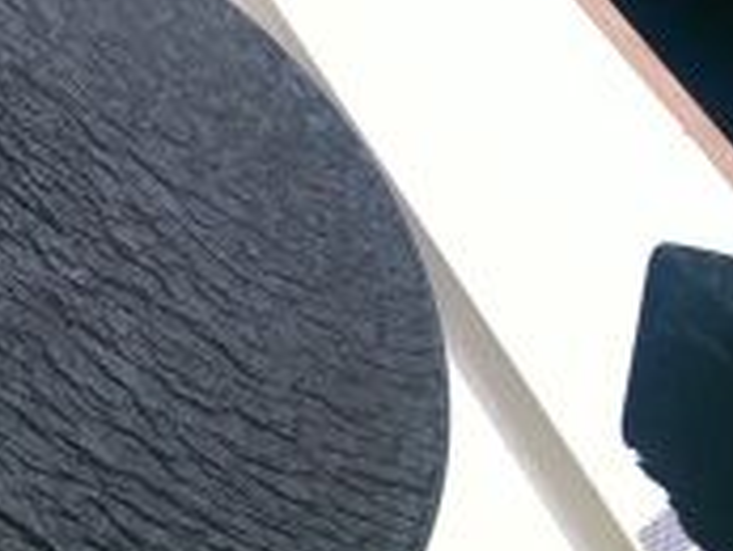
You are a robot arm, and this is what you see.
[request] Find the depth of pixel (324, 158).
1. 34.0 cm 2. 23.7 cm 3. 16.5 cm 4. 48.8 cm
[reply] 2. 23.7 cm
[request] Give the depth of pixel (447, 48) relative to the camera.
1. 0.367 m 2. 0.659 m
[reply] 1. 0.367 m
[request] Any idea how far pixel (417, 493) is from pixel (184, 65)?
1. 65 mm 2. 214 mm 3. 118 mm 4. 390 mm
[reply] 3. 118 mm
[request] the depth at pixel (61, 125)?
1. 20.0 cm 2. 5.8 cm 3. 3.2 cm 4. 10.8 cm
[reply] 1. 20.0 cm
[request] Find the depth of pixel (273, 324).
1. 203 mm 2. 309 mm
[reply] 1. 203 mm
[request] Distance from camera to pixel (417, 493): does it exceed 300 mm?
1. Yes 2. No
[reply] 2. No
